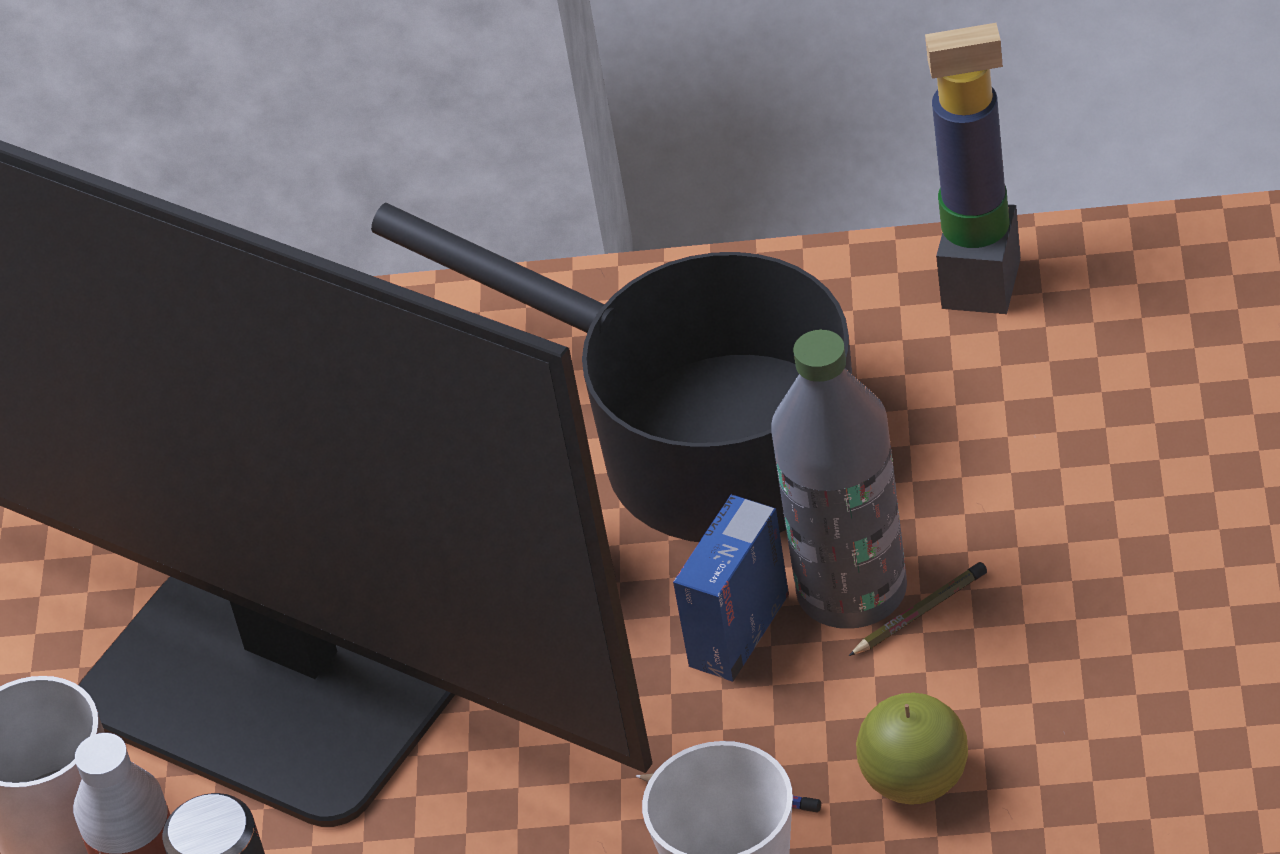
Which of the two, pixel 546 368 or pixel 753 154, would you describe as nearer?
pixel 546 368

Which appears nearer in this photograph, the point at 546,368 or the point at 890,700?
the point at 546,368

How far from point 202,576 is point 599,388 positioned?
0.966ft

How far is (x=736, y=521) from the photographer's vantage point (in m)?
2.53

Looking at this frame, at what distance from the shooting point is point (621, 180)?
13.382ft

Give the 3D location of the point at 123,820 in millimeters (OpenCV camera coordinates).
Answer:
(-299, 228, 2390)

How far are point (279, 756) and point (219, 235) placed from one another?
419mm

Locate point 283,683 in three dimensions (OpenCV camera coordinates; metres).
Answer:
(-0.223, 0.160, 2.582)

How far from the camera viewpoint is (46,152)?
3728 millimetres

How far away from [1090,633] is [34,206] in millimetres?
698

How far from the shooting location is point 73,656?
2.63 metres

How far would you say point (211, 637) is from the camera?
102.96 inches

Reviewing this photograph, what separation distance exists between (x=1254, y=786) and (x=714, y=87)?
194.8 cm

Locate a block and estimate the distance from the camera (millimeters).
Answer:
[980,272], 2708 millimeters

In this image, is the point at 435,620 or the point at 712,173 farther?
the point at 712,173

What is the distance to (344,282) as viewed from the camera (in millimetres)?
2222

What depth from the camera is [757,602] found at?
8.360 ft

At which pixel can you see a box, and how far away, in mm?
(731,587), 2504 mm

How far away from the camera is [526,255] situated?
12.561 feet
